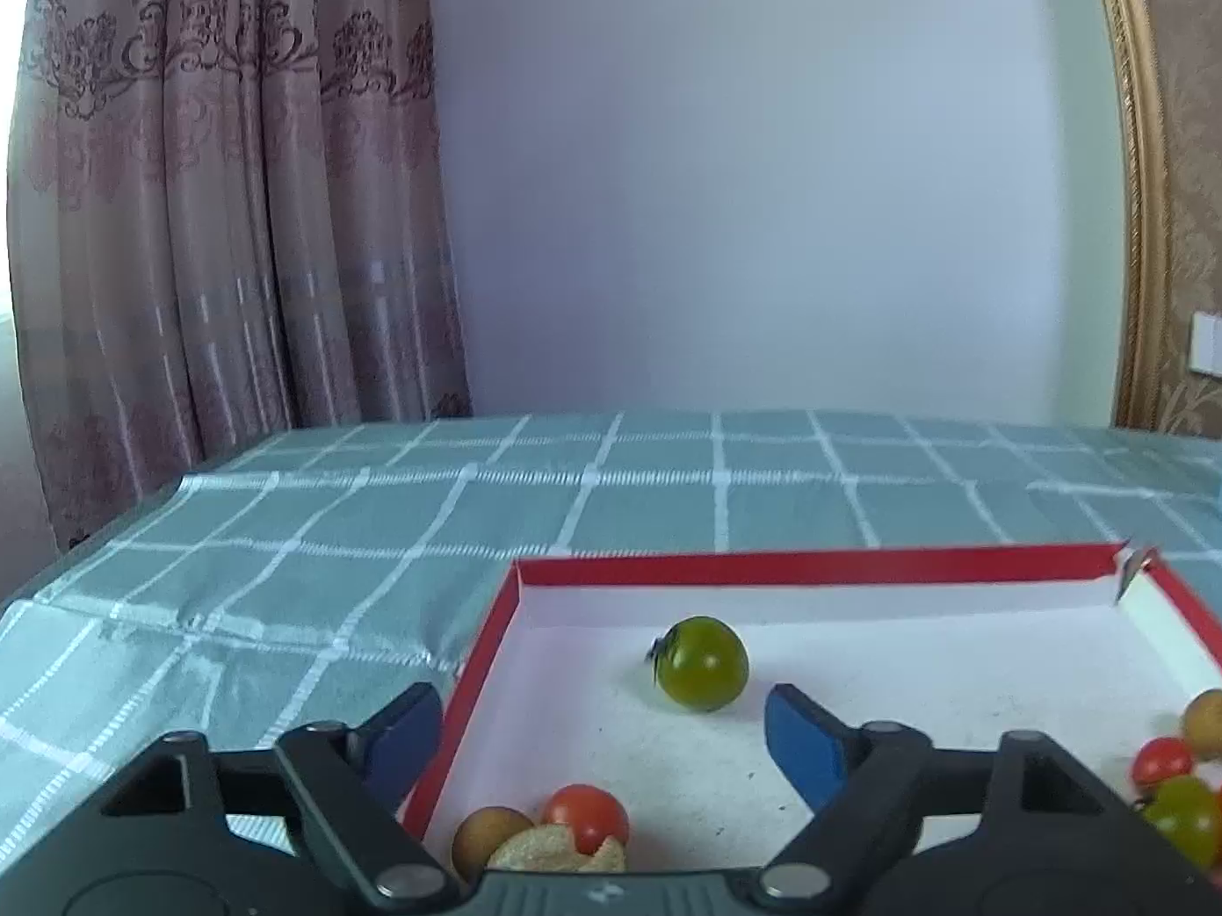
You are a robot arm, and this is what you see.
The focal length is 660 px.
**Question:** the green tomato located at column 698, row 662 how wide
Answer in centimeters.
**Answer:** 3 cm

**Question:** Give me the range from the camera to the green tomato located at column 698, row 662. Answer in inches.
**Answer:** 9 in

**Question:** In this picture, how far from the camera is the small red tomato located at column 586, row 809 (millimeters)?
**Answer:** 171 mm

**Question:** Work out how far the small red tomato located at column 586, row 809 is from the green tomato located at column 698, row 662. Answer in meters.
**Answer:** 0.07 m

